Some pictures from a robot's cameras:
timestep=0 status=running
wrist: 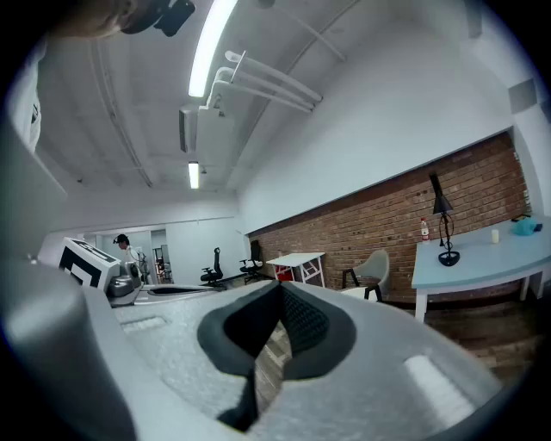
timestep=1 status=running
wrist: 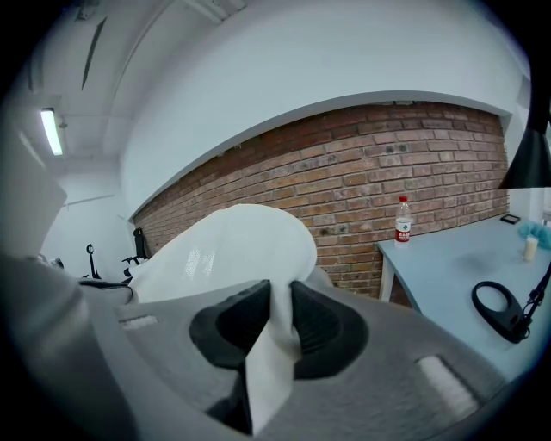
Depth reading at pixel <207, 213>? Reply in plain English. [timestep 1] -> The distance from the camera to pixel <207, 213> is 0.95 m.
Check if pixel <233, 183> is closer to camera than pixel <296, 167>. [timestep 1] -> nope
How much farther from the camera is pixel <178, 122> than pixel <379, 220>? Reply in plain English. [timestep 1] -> Along the optical axis, pixel <178, 122> is offset behind pixel <379, 220> by 0.16 m.
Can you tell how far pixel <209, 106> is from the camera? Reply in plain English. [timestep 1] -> Pixel <209, 106> is at a depth of 0.58 m.
